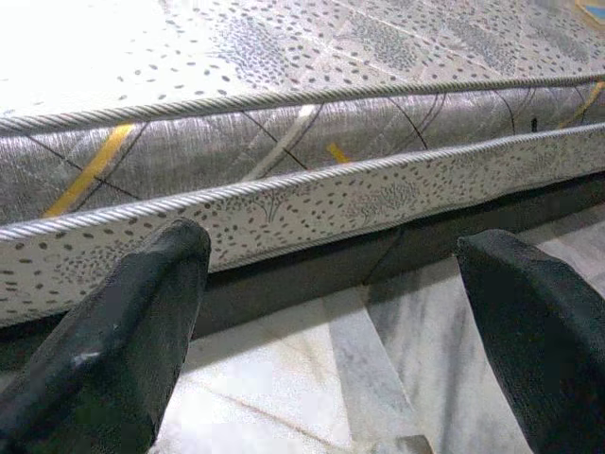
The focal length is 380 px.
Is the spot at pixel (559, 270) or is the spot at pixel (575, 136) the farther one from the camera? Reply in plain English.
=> The spot at pixel (575, 136) is farther.
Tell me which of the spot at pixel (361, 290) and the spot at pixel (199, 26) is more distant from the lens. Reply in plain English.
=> Looks like the spot at pixel (361, 290).
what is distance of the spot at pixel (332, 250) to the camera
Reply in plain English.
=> I'd estimate 521 mm.
